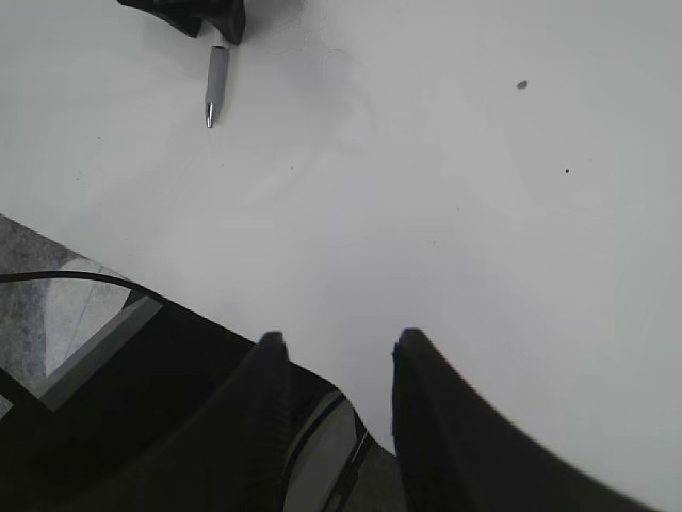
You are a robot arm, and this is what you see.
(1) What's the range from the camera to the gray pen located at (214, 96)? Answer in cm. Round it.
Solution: Around 37 cm.
